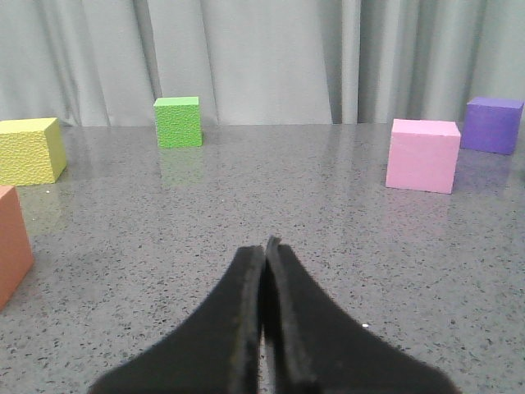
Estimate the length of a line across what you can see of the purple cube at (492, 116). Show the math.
Physical size ~ 7.0 cm
Edge pixels: (487, 151), (496, 98)
Size in pixels = sqrt((496 - 487)**2 + (151 - 98)**2) = 54 px
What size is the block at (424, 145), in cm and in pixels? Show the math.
Physical size ~ 7.4 cm
Edge pixels: (419, 189), (427, 121)
Size in pixels = sqrt((427 - 419)**2 + (189 - 121)**2) = 68 px
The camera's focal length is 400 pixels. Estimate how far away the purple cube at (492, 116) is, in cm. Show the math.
Depth = focal length * physical size / size in pixels = 400 * 7.0 / 54 = 51.9 cm
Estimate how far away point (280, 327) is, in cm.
7.8
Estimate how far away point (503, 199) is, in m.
0.39
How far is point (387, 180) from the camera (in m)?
0.42
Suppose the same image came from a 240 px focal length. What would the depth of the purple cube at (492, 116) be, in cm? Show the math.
Depth = focal length * physical size / size in pixels = 240 * 7.0 / 54 = 31.1 cm
